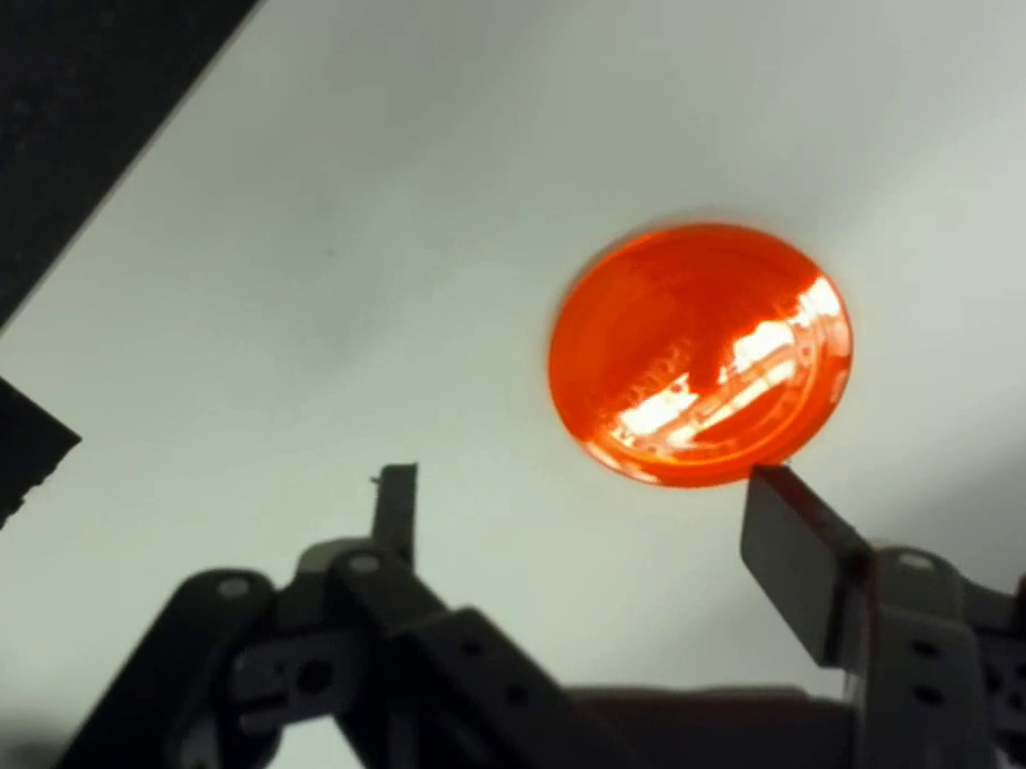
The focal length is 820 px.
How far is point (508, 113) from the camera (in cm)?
17.1
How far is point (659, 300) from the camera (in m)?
0.189
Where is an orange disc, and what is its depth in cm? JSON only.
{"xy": [687, 333], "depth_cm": 19.2}
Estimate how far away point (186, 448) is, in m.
0.224
